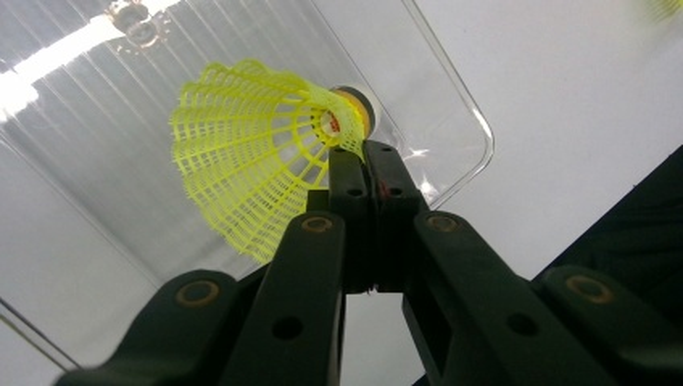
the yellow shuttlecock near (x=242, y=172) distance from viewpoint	15.0 centimetres.
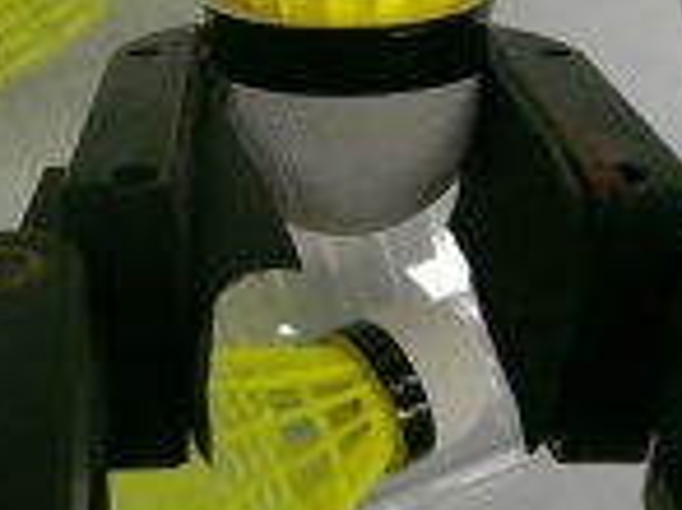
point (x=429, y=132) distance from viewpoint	9.0 centimetres.
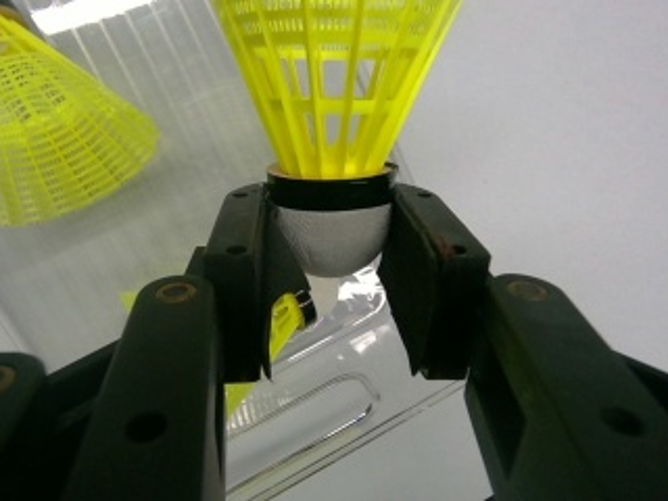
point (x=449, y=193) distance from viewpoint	22.1 centimetres.
